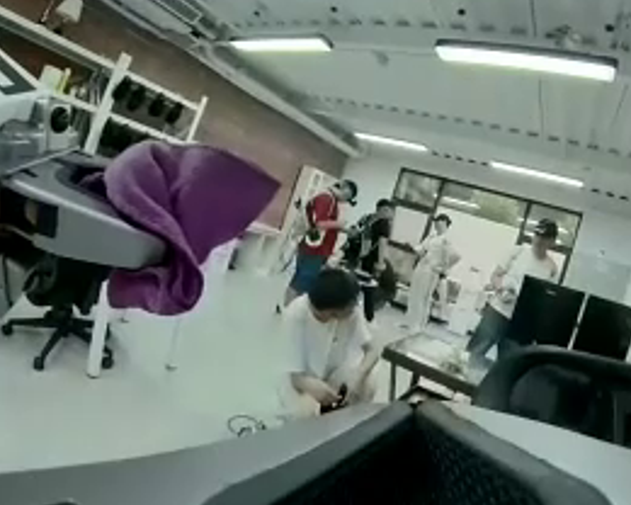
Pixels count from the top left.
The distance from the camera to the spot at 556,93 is 2.61 m.
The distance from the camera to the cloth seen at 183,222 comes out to 0.22 m.
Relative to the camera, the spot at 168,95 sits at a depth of 3.83 m.
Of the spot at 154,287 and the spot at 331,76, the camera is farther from the spot at 331,76.
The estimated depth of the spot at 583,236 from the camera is 4.02 m.
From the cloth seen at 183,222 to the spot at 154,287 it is 0.04 m.
